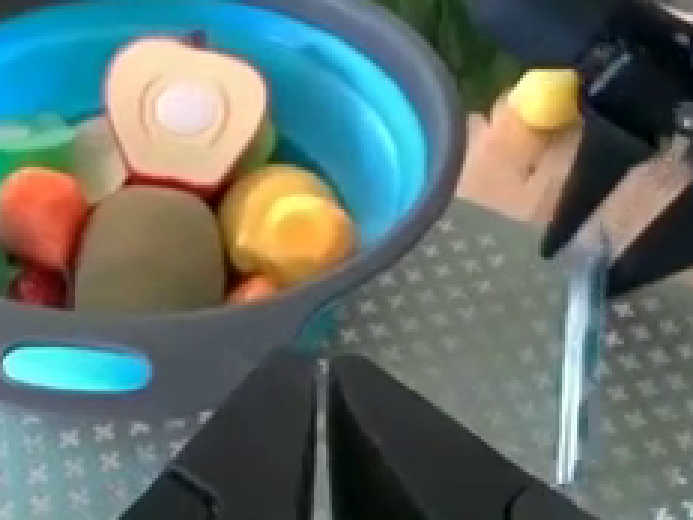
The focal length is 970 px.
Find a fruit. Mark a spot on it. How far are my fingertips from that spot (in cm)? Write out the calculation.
Where the fingertips would meet: pixel (313, 411), depth ≈ 11.0 cm
Fruit: pixel (34, 213), depth ≈ 30.2 cm
Forward = object depth − fingertip depth = 30.2 − 11.0 = 19.2 cm
Right of the fingertips ≈ -6.9 cm
Down from the fingertips ≈ -2.8 cm
Straight-line distance = √(forward² + right² + down²) = √(19.2² + (-6.9)² + (-2.8)²) = 20.6 cm
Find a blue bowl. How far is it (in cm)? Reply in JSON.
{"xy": [1, 55], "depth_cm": 35.6}
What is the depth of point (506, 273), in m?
0.360
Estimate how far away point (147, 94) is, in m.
0.330
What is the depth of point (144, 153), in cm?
32.1
